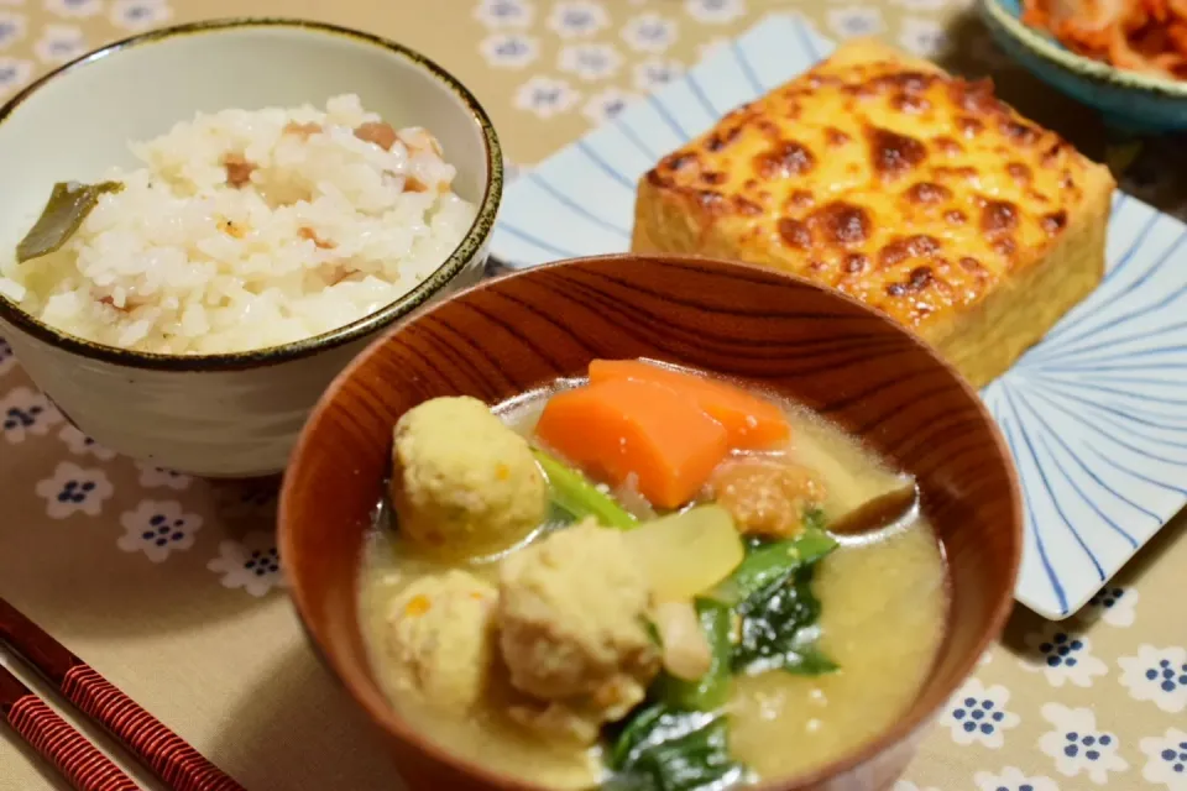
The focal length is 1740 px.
depth to the chicken meatball at (578,627) ... 0.259m
distant one of the baked tofu block, the carrot slice at (711,397) ... the baked tofu block
depth of the surface at (212,602) ... 0.355m
extra depth of the surface at (868,3) over the surface at (801,226) ... 0.138m
distance between the chicken meatball at (578,627) and the carrot slice at (711,397) ... 0.068m
